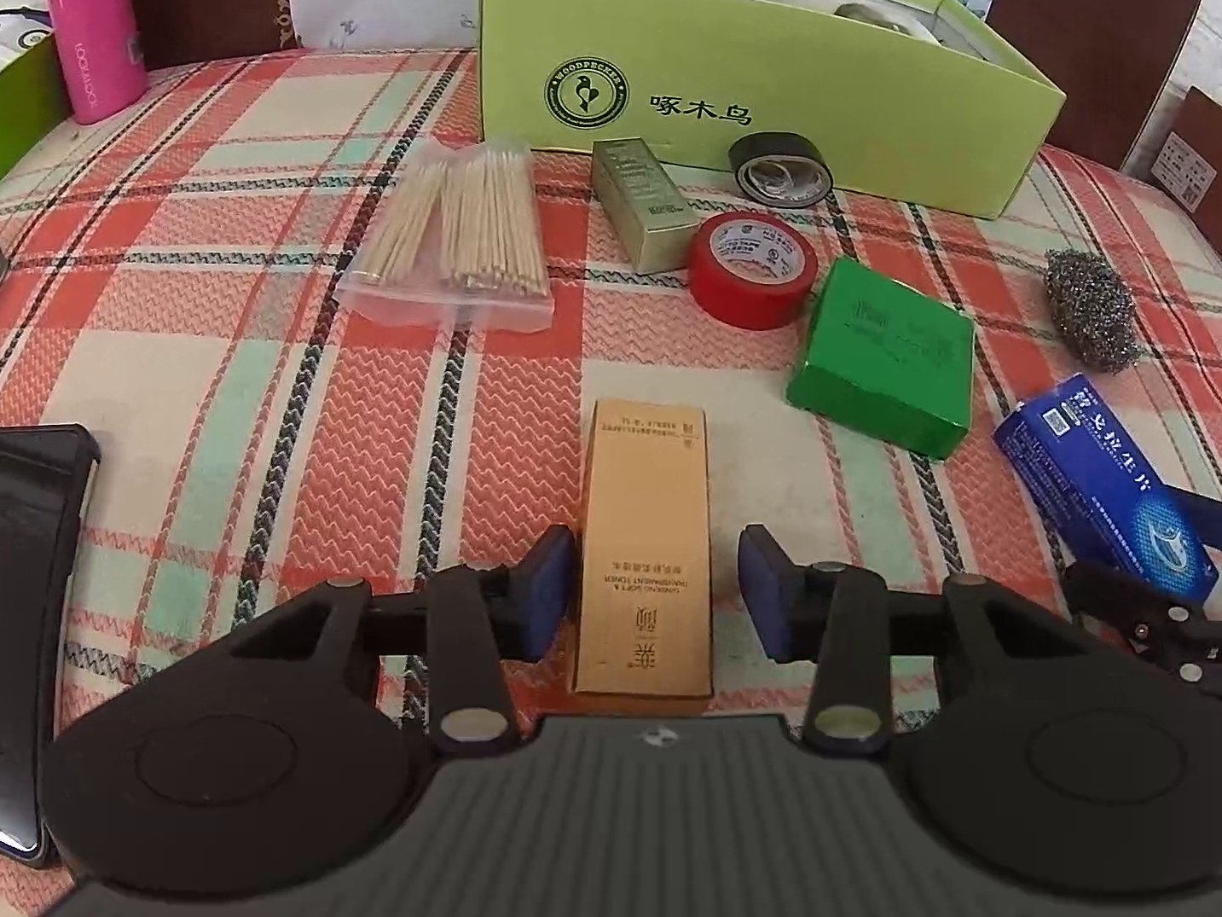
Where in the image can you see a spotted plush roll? no spotted plush roll in this image
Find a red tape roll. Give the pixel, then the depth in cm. (x=753, y=269), 22.2 cm
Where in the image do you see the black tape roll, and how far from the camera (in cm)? (x=778, y=166), 26.7 cm
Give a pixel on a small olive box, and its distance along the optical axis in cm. (x=642, y=200), 22.9 cm
